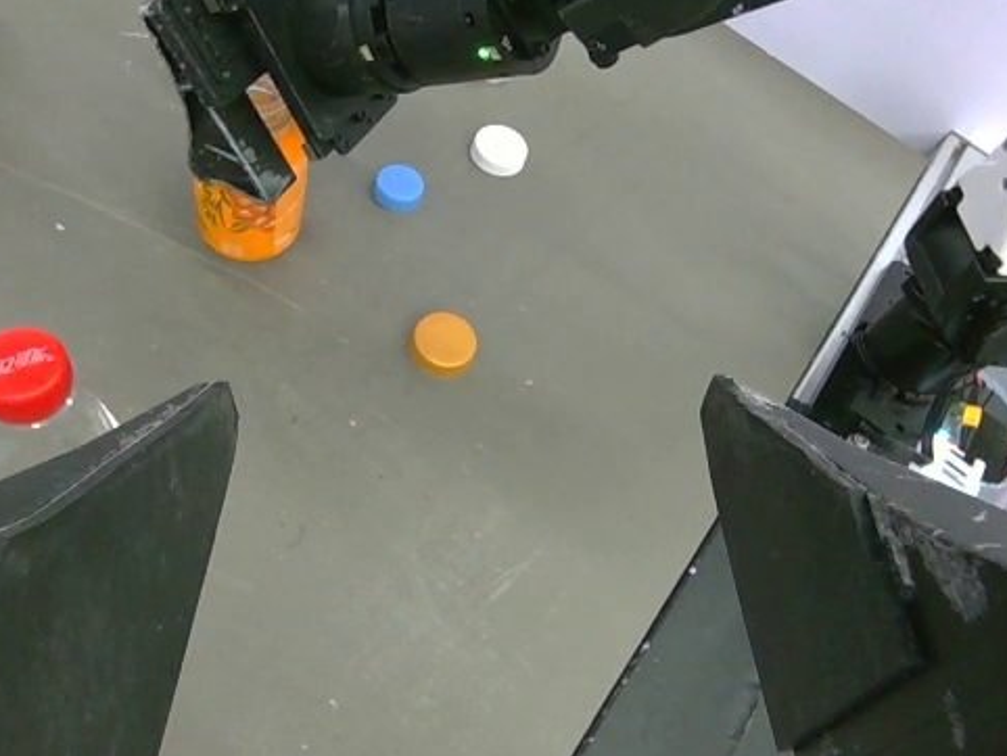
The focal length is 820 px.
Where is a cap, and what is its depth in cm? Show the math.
Location: (19, 368)
Edges: (21, 328), (21, 422)
Apparent size = 422 - 328 = 94 px
Actual size ≈ 3.1 cm
Distance = focal length × actual size / apparent size = 820 × 3.1 / 94 = 27.0 cm
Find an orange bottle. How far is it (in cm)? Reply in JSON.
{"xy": [247, 230], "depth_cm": 47.4}
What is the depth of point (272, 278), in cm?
49.6
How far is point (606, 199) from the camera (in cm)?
60.3
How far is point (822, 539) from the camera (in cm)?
9.8
